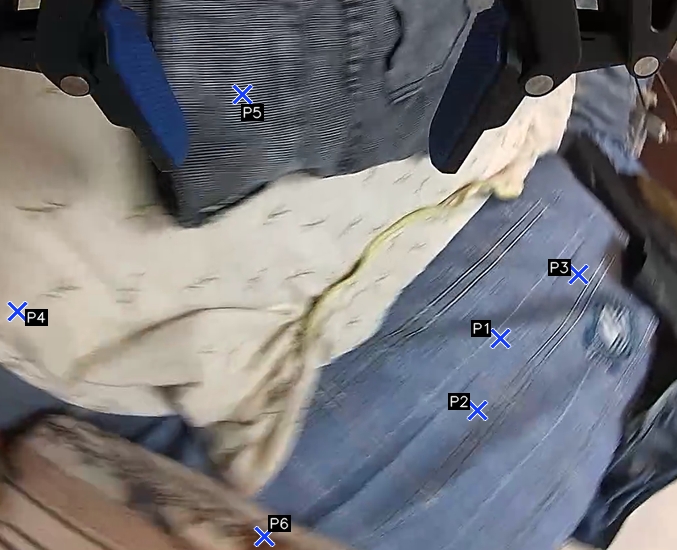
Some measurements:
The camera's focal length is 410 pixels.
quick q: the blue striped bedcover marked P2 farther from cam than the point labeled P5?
yes

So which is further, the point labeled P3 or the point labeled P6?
point labeled P3

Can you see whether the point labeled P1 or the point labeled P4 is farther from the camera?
point labeled P1

